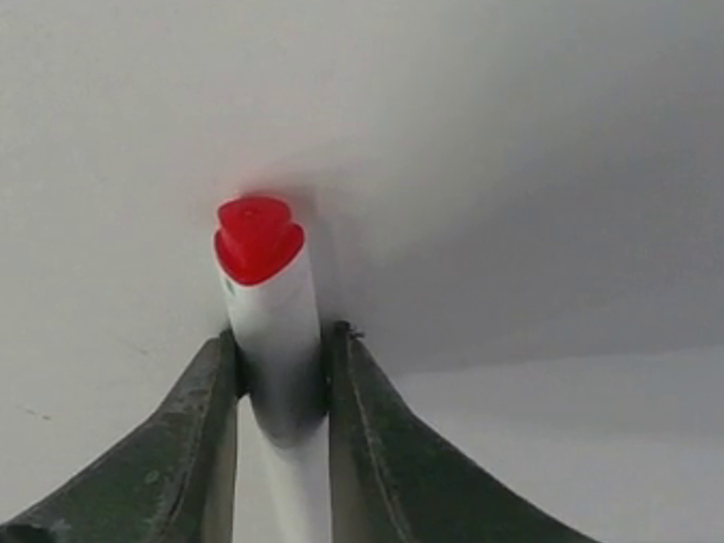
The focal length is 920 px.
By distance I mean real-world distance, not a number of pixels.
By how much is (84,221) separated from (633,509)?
0.384 ft

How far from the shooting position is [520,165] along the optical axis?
0.126 metres

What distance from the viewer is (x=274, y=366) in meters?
0.138

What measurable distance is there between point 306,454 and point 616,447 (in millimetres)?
56

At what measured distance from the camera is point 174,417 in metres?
0.103

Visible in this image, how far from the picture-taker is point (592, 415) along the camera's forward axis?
0.162m

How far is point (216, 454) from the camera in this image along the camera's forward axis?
0.093 m

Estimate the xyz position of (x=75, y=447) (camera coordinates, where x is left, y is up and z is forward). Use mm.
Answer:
(52, -32, 163)

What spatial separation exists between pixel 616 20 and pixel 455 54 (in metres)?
0.019

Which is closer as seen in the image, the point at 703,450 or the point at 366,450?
the point at 366,450

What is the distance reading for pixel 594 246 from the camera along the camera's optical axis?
5.36 inches

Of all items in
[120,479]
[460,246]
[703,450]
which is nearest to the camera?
[120,479]

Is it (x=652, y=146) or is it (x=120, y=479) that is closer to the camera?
(x=120, y=479)

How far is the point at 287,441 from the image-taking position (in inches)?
5.96

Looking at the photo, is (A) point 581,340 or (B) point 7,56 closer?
(B) point 7,56

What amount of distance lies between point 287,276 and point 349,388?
0.063ft

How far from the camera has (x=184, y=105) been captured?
11.7 cm

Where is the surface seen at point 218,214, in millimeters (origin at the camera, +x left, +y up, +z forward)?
(20, 8, 128)

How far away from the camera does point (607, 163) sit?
12.6 cm

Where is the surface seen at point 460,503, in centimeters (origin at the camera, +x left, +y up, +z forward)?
(-0.8, -2.0, 8.3)

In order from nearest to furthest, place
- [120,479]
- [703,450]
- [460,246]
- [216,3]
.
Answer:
1. [120,479]
2. [216,3]
3. [460,246]
4. [703,450]

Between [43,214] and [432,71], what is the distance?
0.058 metres
